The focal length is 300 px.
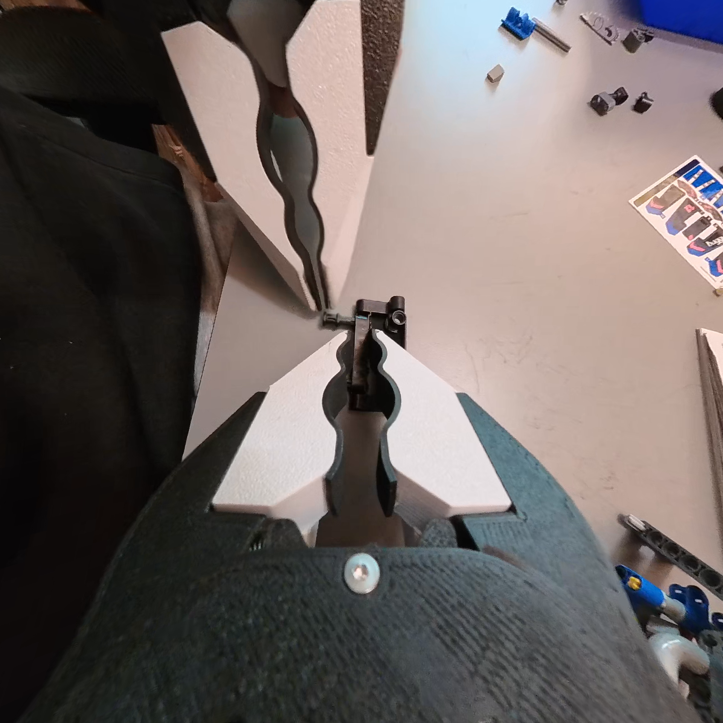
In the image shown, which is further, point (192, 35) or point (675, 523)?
point (675, 523)

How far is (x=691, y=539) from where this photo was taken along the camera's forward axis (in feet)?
0.480

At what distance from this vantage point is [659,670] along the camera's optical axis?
1.70 inches

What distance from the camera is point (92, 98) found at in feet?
0.730

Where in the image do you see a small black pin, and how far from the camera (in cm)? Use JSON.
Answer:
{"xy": [332, 316], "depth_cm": 15.5}

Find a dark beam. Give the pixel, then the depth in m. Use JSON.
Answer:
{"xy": [672, 548], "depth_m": 0.127}

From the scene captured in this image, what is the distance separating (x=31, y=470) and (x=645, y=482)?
0.266 meters

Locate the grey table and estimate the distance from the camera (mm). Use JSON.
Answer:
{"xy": [508, 313], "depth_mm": 171}

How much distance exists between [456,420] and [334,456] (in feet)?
0.116

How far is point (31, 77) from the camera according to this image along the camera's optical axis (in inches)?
8.65

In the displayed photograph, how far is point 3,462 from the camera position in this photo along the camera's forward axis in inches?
4.13

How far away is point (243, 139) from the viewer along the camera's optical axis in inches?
4.31

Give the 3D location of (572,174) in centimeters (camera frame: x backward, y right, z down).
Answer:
(-20.5, 14.3, -12.6)

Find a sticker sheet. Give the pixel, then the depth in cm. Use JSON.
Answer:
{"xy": [688, 219], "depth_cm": 20.6}

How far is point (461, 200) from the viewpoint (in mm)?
189

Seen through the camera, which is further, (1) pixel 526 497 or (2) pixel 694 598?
(2) pixel 694 598

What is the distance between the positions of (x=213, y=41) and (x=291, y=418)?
0.399 ft

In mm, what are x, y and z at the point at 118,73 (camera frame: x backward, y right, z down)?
(-228, -183, -217)

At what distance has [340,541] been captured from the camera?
0.130 m

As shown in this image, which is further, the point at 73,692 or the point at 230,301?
the point at 230,301

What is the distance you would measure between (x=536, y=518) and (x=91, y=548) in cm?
15.6
